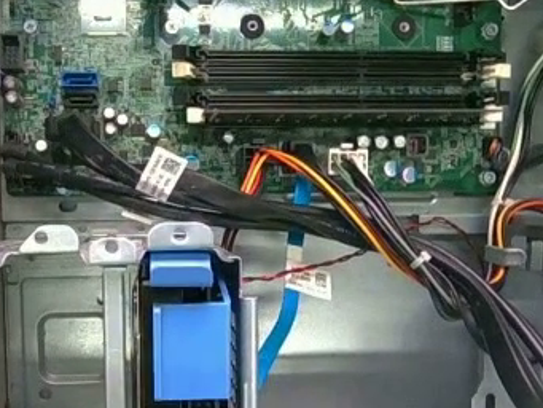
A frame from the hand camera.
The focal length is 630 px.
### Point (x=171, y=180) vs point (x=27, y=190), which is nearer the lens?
Point (x=171, y=180)

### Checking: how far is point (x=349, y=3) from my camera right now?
Approx. 32.2 centimeters

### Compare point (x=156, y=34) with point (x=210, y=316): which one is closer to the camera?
Point (x=210, y=316)

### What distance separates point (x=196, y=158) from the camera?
Approx. 30.1 centimeters

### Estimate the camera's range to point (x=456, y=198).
Approx. 33.6 centimeters

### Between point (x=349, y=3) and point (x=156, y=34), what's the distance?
Approx. 9.5 centimeters

